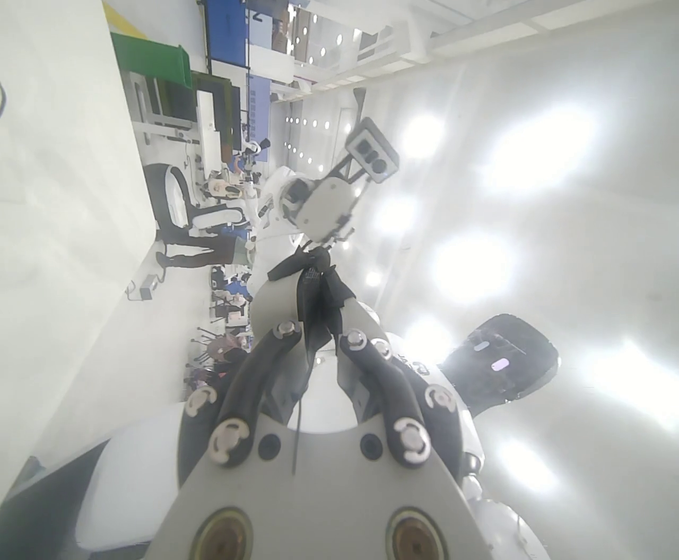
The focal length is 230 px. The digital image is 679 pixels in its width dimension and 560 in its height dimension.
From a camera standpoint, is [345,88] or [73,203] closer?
[73,203]

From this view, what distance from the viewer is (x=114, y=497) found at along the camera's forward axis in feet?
0.997

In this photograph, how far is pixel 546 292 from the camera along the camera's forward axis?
428.6cm

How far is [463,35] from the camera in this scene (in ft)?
14.215

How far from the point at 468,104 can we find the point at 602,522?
24.990ft

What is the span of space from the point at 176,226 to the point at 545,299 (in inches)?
229.43

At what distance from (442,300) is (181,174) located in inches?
220.95

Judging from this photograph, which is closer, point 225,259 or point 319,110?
point 225,259

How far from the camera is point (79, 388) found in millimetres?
1359

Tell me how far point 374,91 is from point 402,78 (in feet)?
3.002

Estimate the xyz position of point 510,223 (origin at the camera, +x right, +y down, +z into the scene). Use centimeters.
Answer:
(356.2, -105.9, 459.0)

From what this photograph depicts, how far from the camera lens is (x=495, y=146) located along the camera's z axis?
15.182ft

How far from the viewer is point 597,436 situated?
3698 mm

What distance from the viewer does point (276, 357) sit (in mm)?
85

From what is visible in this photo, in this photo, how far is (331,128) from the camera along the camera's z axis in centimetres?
762.6

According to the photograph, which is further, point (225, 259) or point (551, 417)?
point (551, 417)

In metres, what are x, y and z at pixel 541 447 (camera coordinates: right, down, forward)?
(3.842, 3.024, 4.228)
